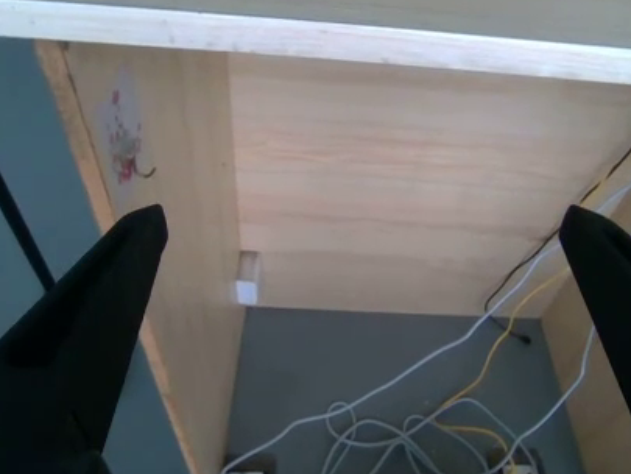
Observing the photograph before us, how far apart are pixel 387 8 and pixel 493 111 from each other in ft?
2.18

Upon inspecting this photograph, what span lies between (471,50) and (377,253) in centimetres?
88.3

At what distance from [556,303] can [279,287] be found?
63.7cm

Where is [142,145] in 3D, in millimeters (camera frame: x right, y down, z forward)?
(-131, -69, 412)

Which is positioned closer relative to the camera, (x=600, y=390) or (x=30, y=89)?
(x=600, y=390)

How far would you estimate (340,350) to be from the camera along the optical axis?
119.9 cm

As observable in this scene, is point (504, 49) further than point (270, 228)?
No

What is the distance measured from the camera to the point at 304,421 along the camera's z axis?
43.02 inches

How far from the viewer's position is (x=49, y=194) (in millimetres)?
1415

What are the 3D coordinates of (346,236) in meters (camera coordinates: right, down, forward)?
(0.066, 0.001, 1.068)

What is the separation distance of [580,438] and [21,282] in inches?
51.11

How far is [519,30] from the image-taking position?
0.777 feet

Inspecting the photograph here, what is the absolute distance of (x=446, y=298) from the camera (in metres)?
1.22

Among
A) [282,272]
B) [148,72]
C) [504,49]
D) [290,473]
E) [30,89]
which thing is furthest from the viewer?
[30,89]

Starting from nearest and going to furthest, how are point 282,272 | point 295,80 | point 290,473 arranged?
point 295,80
point 290,473
point 282,272

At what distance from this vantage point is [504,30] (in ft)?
0.77

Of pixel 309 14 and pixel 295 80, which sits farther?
pixel 295 80

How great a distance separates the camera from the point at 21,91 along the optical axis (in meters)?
1.65

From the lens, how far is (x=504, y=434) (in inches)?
43.11

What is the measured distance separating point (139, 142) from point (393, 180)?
0.62 metres

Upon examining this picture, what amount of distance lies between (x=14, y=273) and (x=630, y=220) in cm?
133.5

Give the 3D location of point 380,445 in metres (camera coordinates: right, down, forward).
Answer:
(0.135, 0.424, 1.068)

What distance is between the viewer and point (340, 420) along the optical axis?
1.10 meters
